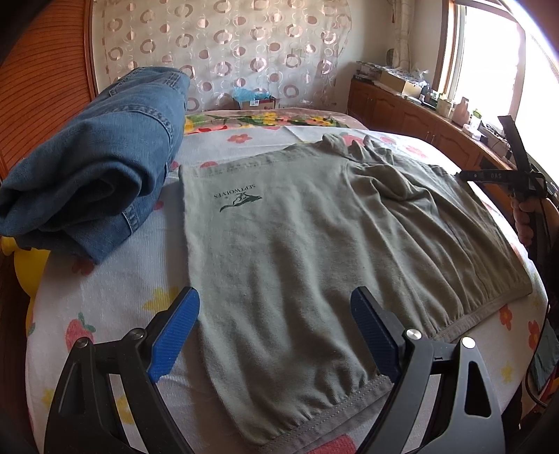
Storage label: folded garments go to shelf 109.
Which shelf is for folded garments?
Shelf 109.
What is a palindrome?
It is a word or phrase that reads the same forwards and backwards.
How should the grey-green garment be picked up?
Pinch a fabric edge and lift gently.
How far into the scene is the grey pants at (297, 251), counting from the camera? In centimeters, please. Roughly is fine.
~15 centimeters
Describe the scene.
A grey-green garment is spread on a table with a white printed cloth, next to a bundle of blue denim. Two gripper fingers with blue pads reach in from the bottom, and another dark gripper is at the right. Behind are a patterned curtain, a bright window and a wooden cabinet with items on top.
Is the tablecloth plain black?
No, it's white with a colourful print.
